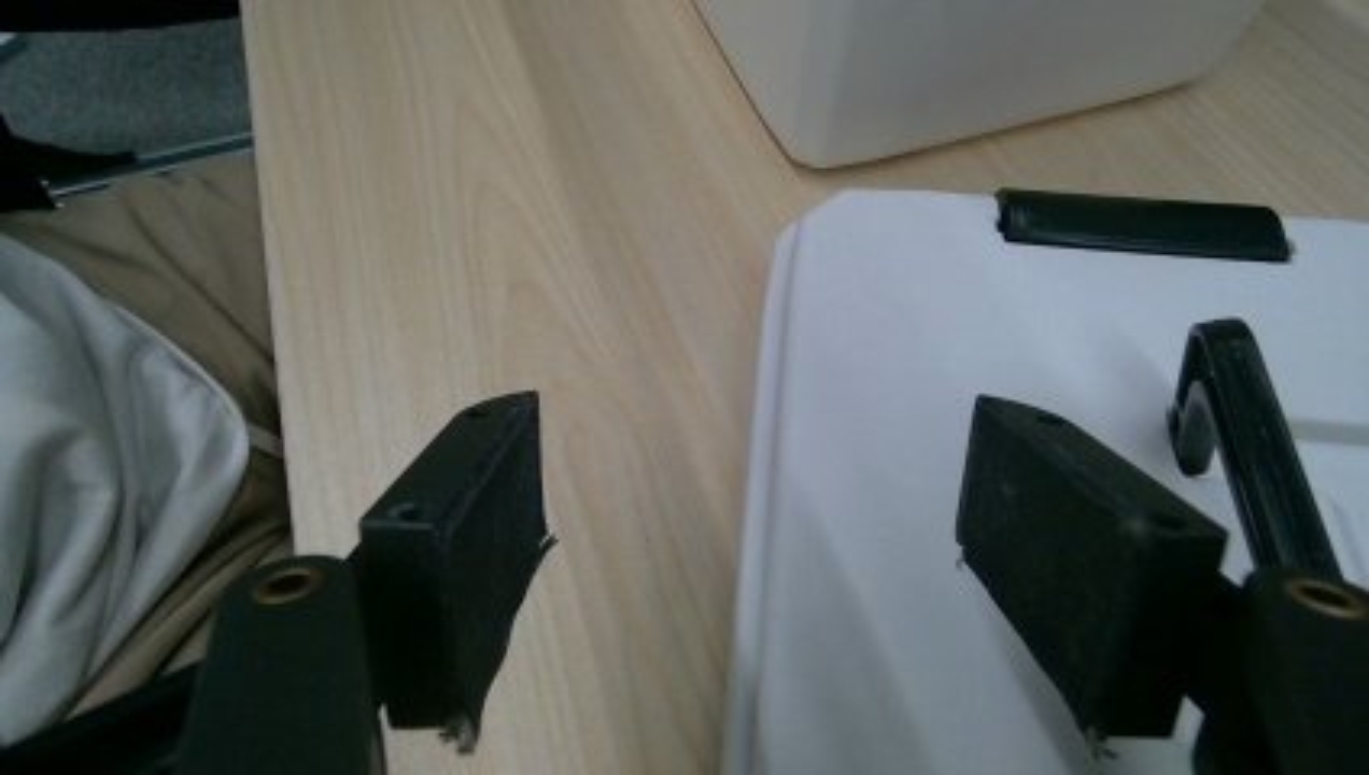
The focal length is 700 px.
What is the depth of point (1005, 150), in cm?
23.3
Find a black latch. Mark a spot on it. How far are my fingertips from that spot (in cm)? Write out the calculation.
Where the fingertips would meet: pixel (739, 428), depth ≈ 11.2 cm
Black latch: pixel (1144, 224), depth ≈ 17.7 cm
Ahead = object depth - fingertip depth = 17.7 - 11.2 = 6.5 cm
Right of the fingertips ≈ 10.8 cm
Down from the fingertips ≈ -4.8 cm
Straight-line distance = √(ahead² + right² + down²) = √(6.5² + 10.8² + (-4.8)²) = 13.5 cm
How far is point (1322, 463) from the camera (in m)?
0.150
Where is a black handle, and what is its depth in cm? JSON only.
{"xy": [1235, 411], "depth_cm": 10.2}
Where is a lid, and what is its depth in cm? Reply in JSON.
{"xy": [970, 324], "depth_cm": 16.6}
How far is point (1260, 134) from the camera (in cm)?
23.4
